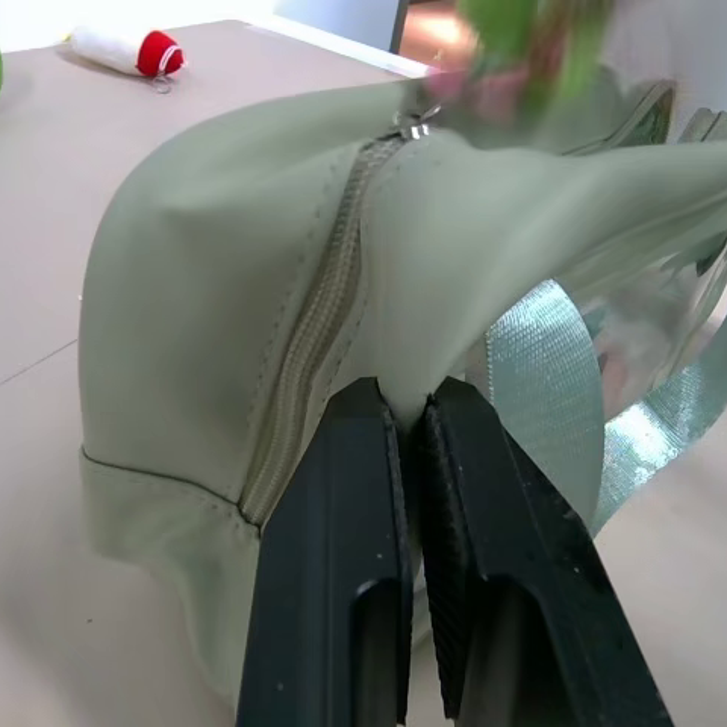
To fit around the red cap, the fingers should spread 3.7 centimeters.
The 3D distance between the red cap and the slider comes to 51.3 centimeters.
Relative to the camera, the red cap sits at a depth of 53.7 centimeters.
